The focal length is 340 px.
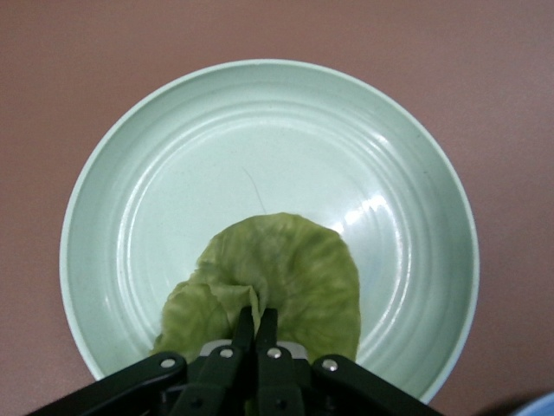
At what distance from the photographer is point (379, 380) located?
0.338 feet

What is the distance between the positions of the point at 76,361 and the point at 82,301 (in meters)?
0.032

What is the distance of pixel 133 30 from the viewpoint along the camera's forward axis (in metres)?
0.224

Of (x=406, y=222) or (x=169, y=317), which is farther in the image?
(x=406, y=222)

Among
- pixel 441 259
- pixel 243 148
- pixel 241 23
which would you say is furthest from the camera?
pixel 241 23

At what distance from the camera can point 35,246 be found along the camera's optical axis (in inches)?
6.87

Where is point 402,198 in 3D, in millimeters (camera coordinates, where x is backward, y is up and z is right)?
(-186, 7, 69)

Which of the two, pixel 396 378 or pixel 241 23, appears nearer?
pixel 396 378

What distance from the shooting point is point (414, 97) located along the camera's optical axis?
22.2 cm

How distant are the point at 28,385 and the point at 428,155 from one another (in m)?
0.228

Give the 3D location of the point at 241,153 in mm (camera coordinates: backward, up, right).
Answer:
(-192, 33, -22)

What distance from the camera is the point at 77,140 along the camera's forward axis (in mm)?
195

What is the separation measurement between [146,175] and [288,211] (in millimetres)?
79

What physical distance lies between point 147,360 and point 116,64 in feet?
0.616

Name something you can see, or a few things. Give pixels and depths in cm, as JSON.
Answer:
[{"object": "green lettuce", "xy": [291, 274], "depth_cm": 16.1}, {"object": "mint green plate", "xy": [131, 172], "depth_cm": 17.8}]

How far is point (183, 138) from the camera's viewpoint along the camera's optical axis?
0.189 meters

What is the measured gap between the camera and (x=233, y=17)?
234 millimetres

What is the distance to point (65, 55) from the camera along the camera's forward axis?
21.4 cm
